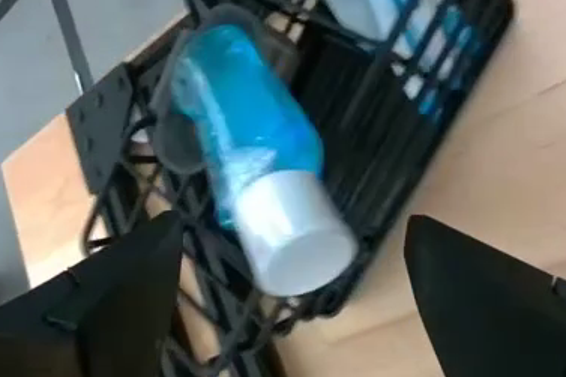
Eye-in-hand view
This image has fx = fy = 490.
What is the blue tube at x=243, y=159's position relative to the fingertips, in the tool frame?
1.1 cm left, 1.0 cm up, 1.9 cm forward
